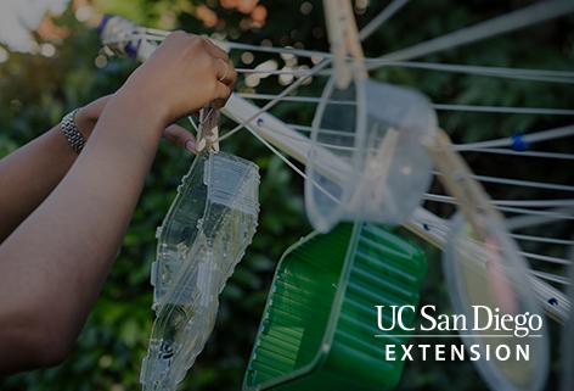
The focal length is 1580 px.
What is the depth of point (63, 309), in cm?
143.1
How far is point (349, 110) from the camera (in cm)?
144.4
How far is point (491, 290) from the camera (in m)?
1.475
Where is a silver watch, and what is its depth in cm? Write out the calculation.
Pixel: (72, 132)
Edges: (67, 113), (78, 154)
Apparent span = sqrt((78 - 67)**2 + (154 - 113)**2) = 42 px
Actual span ~ 5.0 cm
Depth = focal length * actual span / apparent span = 1580 * 5.0 / 42 = 188.1 cm
